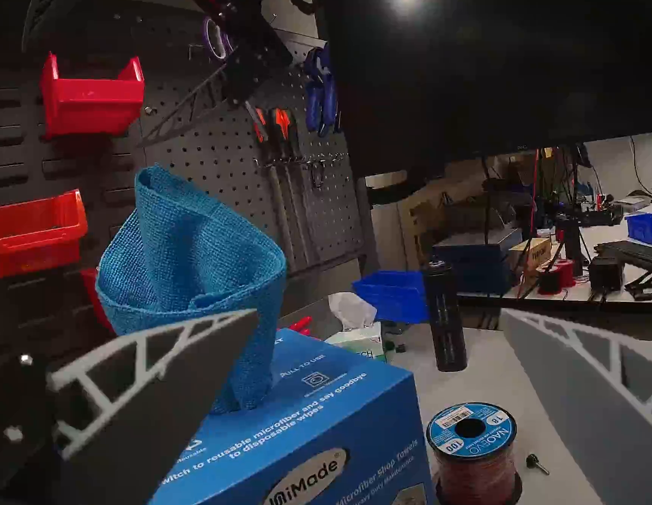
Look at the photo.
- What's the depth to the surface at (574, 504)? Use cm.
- 33.2 cm
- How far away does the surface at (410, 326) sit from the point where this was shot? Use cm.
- 92.6 cm
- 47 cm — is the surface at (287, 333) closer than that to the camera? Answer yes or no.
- Yes
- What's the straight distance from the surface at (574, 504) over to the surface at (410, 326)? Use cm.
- 60.2 cm
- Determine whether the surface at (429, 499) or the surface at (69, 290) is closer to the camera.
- The surface at (429, 499)
